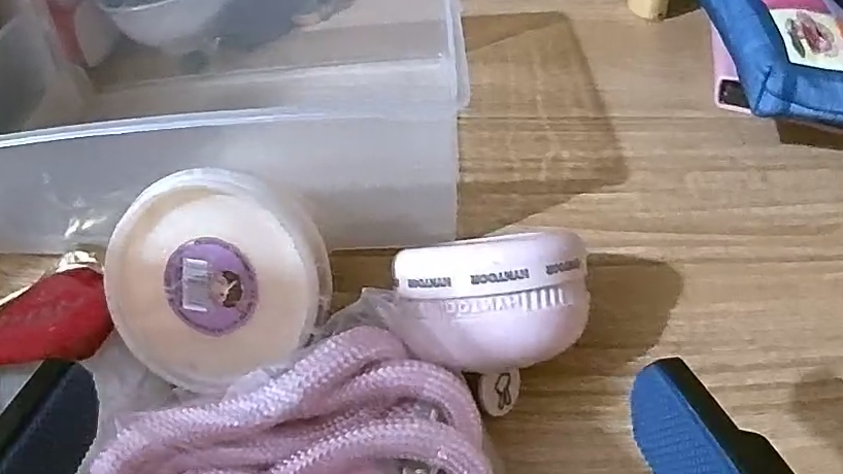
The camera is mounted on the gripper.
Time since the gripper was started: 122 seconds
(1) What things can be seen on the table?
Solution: Clear plastic bin, round tub, pale pink round case, pink cord, red item, blue item
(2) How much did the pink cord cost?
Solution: Can't tell from the photo
(3) How wide is the pink round case at (492, 302) from the gripper's point of view (inches)? Just the number.
Solution: 1.5
(4) I want to know how far the pink round case at (492, 302) is from the camera. Report lengths in inches. Just the number.
Solution: 6.8
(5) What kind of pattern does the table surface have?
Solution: Wood grain
(6) For the log: distance between the object at (33, 323) and the blue pouch at (806, 39) (inches)? Just the number.
Solution: 13.3
(7) Estimate the physical length of the pink round case at (492, 302) from the picture. Report lengths in inches. Just the number.
Solution: 2.2
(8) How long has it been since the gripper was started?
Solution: It has been 122 seconds since the gripper was started.
